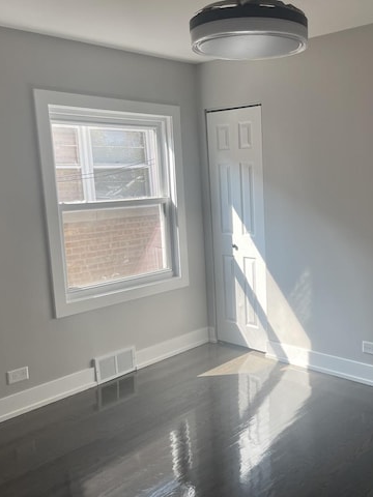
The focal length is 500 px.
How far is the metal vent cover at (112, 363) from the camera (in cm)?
388.0
